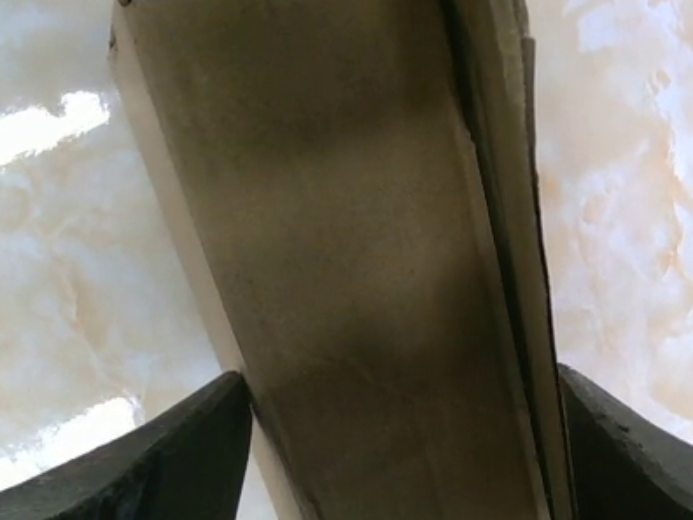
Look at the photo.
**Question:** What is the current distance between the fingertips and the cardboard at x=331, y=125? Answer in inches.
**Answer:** 2.4 in

